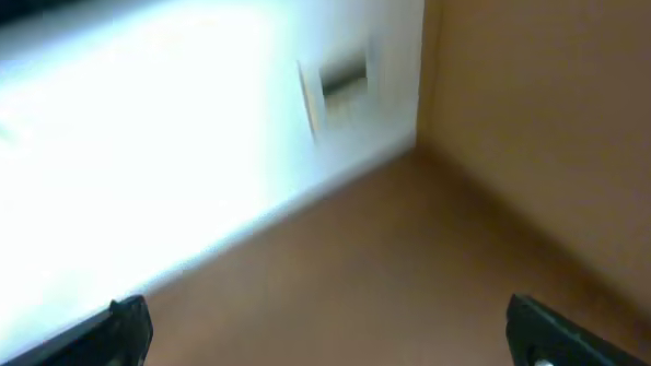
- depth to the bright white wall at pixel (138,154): 18.2 inches
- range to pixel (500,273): 22.3 inches
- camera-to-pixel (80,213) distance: 18.2 inches
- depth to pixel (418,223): 25.9 inches
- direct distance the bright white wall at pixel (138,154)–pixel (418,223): 18.7 inches
